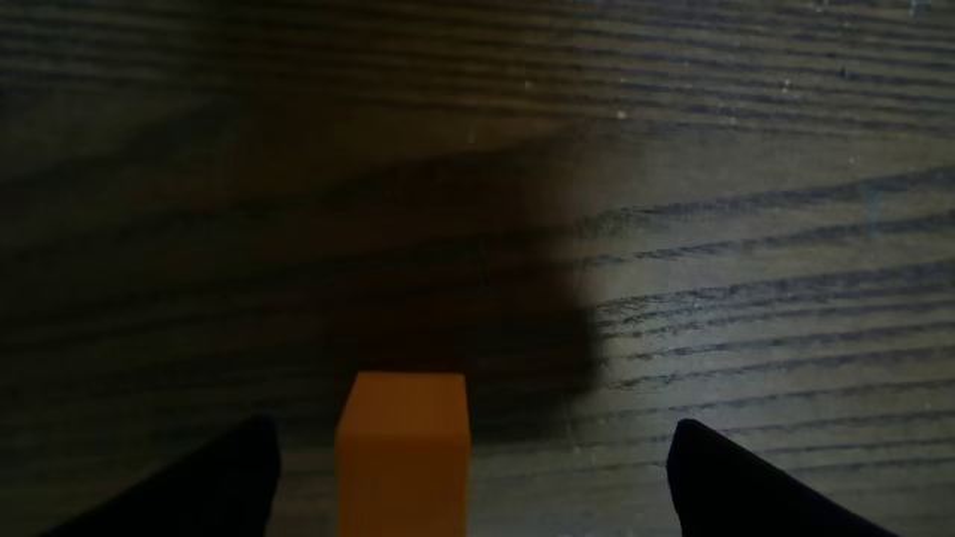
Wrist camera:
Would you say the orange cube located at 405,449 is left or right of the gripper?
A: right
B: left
B: left
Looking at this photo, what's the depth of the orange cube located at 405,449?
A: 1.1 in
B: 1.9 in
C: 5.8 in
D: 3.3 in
D: 3.3 in
